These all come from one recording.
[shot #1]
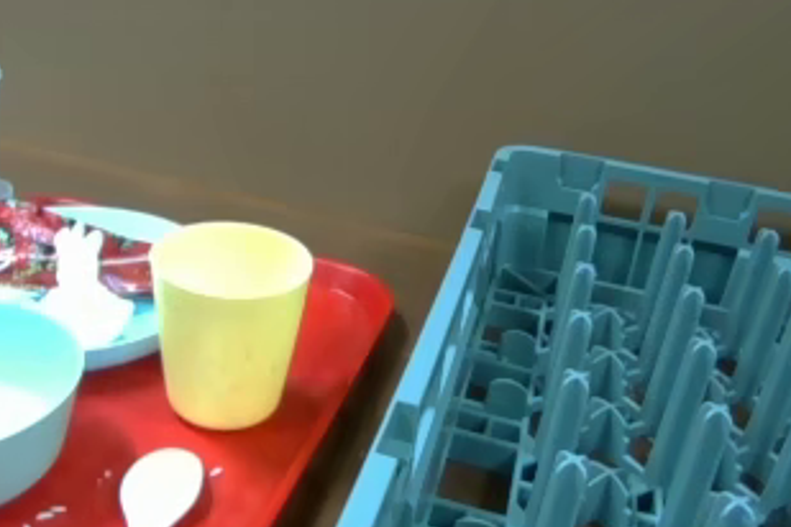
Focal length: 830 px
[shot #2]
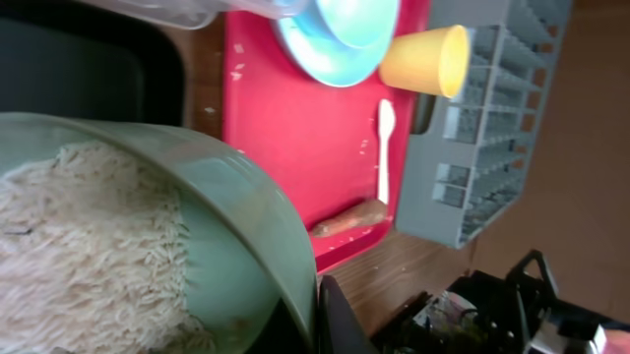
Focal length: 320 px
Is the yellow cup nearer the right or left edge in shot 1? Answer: Left.
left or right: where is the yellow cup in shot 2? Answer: Right.
